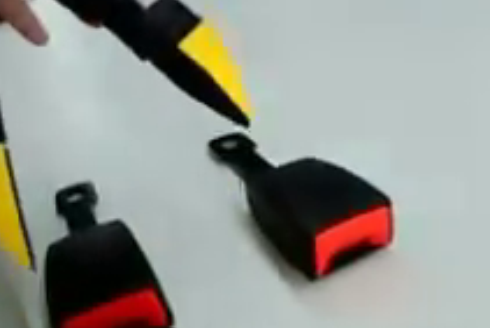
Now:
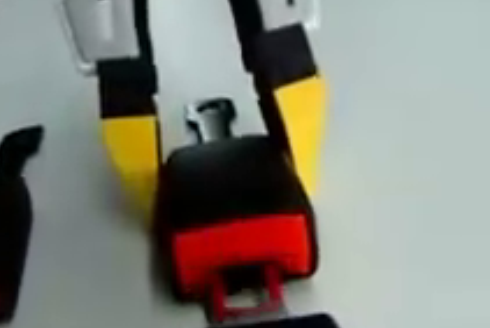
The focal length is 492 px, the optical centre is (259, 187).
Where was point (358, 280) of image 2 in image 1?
[403, 243]
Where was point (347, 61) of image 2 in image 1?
[314, 91]
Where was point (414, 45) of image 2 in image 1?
[360, 69]
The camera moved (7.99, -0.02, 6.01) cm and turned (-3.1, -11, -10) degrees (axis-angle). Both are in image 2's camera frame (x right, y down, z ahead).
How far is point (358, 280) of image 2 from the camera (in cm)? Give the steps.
Same point in image 1: (403, 243)
Lens distortion: too large to triangulate
Estimated depth ≈ 16.8 cm
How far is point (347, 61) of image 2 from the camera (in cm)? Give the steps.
Same point in image 1: (314, 91)
Lens distortion: small
Corrected for the turn = (314, 91) rotated by (3.1, 11, 10) degrees = (433, 78)
Parallax in x = 433 − 347 = 86 px
Pixels from centre = 433 − 259 = 174 px
Depth = (focal length × move right − pixels from centre × move ahead) ÷ parallax = (492 × 7.99 − 174 × 6.01) ÷ 86 = (3931.08 − 1045.74) ÷ 86 = 2885.34 ÷ 86 = 33.6 cm
